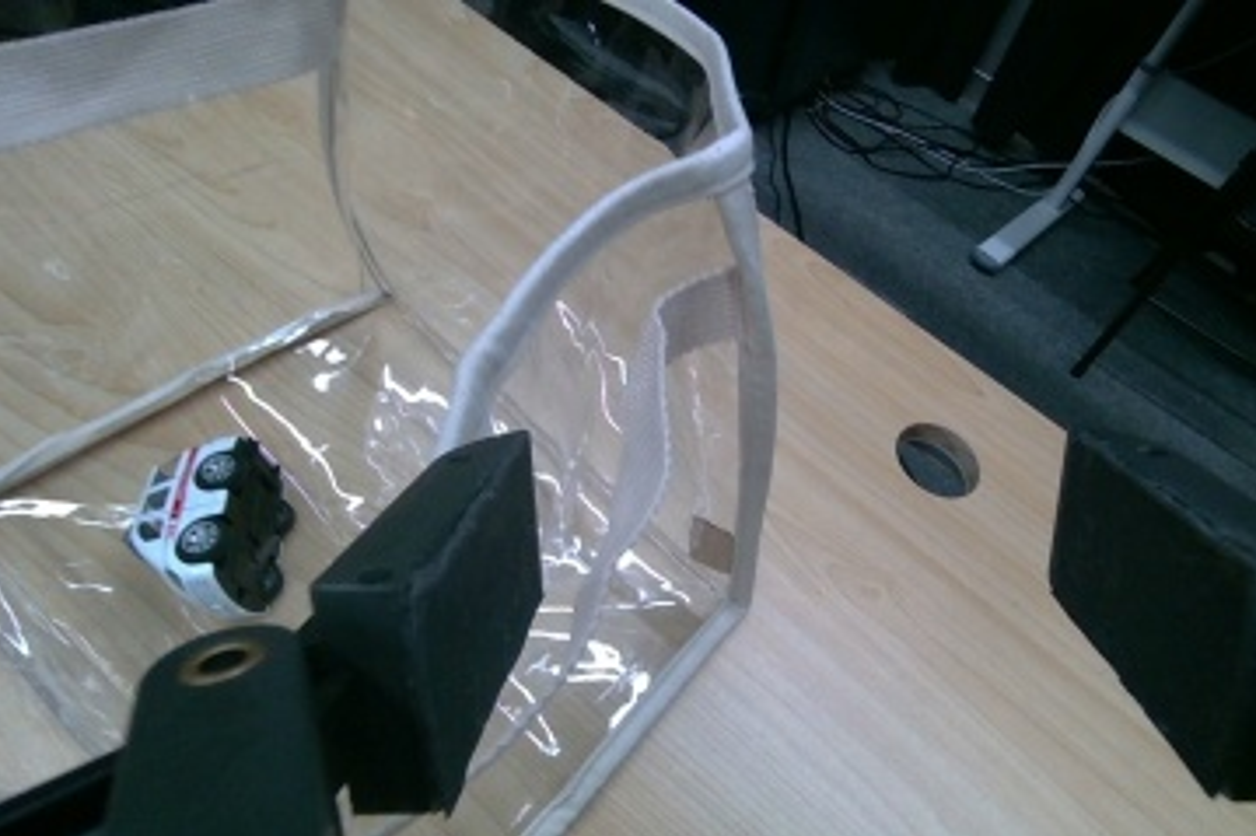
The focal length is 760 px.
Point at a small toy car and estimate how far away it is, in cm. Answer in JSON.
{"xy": [218, 515], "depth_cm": 25.9}
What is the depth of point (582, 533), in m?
0.335
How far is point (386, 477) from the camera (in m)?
0.328
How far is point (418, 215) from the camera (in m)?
0.428
